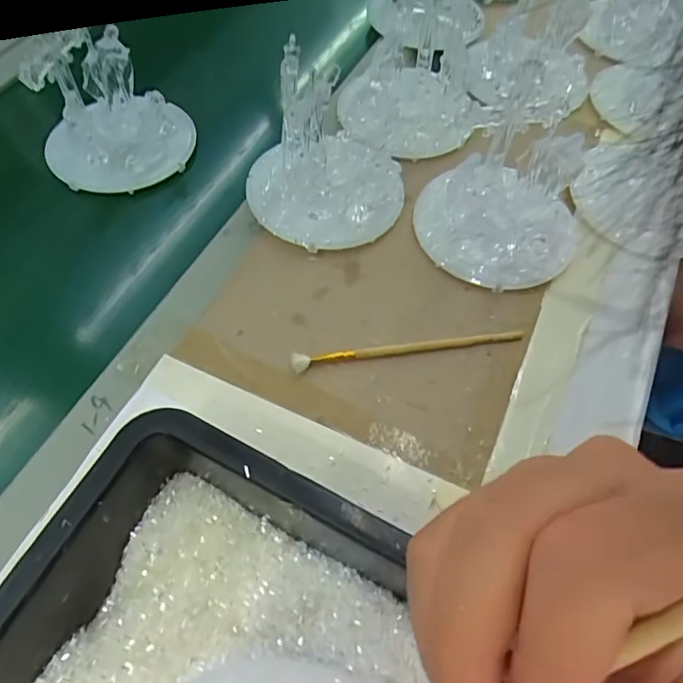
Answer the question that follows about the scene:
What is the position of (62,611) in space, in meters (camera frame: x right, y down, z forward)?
(-0.133, 0.129, 0.248)

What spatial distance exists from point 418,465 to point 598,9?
1.606 ft

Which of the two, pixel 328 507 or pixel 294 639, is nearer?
pixel 328 507

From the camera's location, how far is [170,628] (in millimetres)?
253

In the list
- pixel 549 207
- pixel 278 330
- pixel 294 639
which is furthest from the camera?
pixel 549 207

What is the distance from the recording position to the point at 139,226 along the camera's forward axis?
0.50 meters

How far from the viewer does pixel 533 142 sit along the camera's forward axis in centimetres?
38.7

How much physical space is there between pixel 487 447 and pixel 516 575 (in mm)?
230

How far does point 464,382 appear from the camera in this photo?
0.36 m

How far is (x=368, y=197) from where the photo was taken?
0.43 metres

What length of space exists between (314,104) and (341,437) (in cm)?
25.8

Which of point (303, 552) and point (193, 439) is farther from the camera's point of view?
point (303, 552)

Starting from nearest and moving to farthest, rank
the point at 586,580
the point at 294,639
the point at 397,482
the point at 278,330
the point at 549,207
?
the point at 586,580
the point at 294,639
the point at 397,482
the point at 278,330
the point at 549,207

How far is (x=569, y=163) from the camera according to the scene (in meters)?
0.38

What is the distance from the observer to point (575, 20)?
467 mm

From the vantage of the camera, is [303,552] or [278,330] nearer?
[303,552]

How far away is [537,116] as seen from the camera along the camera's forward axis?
0.37m

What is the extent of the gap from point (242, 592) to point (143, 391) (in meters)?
0.14

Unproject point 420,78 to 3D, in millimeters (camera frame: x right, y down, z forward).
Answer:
(76, -251, 498)

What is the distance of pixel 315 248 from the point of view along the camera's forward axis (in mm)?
414

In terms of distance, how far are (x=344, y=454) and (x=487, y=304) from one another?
16.0cm

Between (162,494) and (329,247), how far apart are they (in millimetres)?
226

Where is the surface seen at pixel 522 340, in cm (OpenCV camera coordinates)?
(13.1, -0.1, 37.6)
